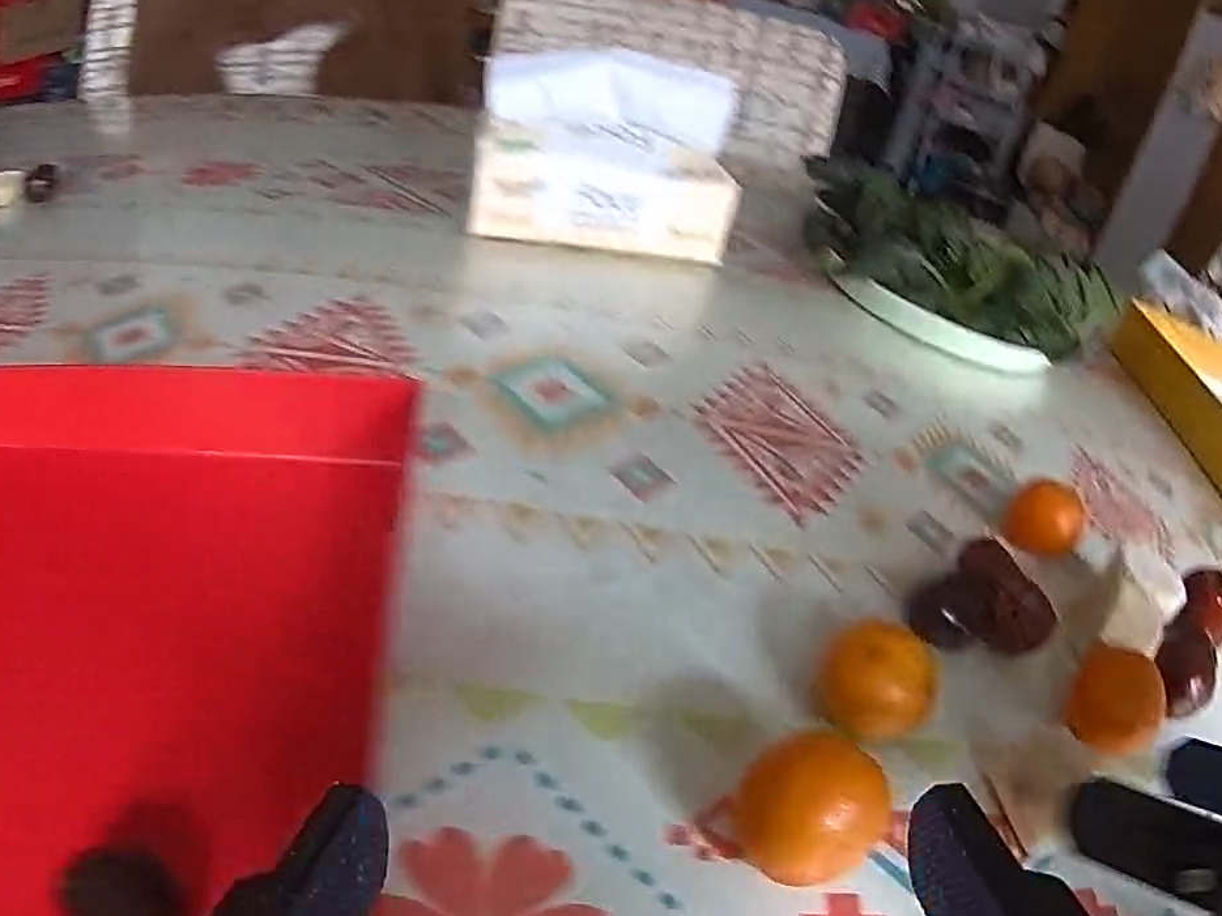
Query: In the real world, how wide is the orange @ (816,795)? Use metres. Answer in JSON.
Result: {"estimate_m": 0.034}
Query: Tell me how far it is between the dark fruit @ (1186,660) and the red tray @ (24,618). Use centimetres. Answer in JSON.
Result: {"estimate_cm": 36.2}
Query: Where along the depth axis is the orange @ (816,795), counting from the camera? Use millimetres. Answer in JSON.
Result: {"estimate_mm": 162}
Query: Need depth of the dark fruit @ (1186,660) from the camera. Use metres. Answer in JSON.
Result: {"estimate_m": 0.232}
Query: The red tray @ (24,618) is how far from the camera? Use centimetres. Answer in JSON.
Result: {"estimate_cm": 17.2}
